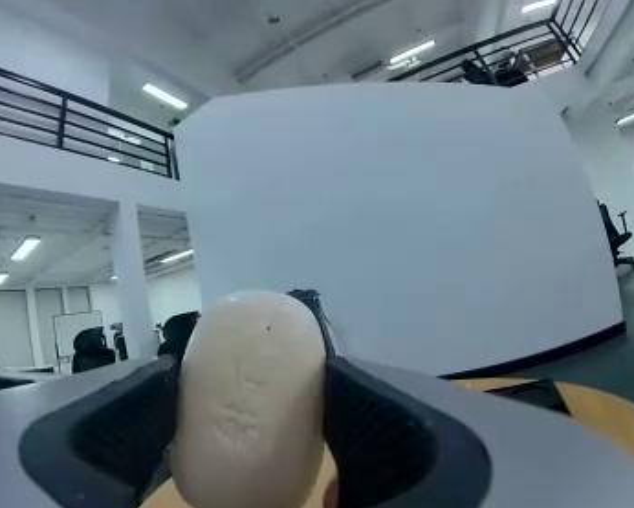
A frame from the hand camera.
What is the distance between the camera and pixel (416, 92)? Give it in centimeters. Its depth is about 209.6cm.
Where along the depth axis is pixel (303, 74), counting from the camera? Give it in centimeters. 493.2cm.
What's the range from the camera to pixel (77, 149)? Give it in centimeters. Estimated at 197.7cm.
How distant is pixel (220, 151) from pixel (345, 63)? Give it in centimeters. About 398.4cm apart.
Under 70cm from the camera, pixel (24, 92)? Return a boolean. False
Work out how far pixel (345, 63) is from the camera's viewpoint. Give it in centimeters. Roughly 493.6cm from the viewpoint.
